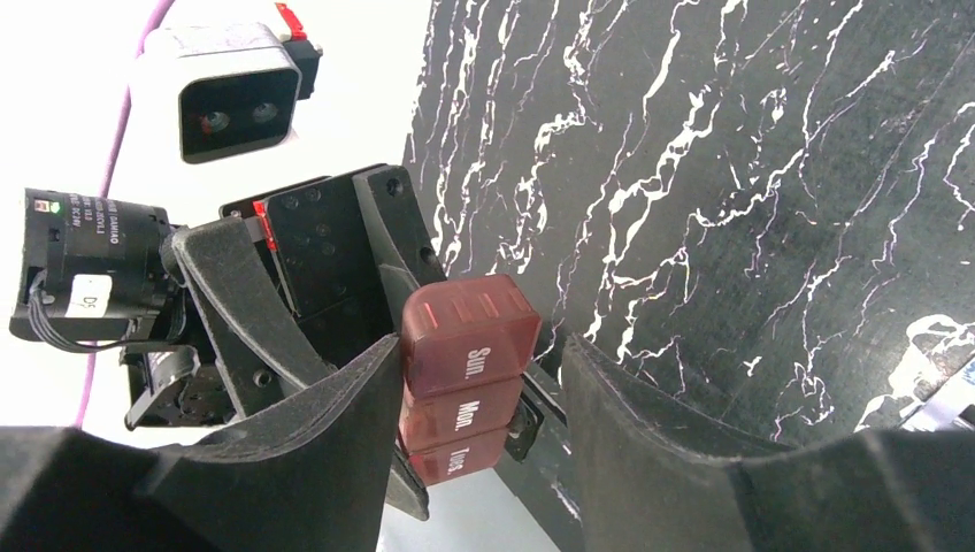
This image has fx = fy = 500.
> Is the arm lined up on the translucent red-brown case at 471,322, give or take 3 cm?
Yep
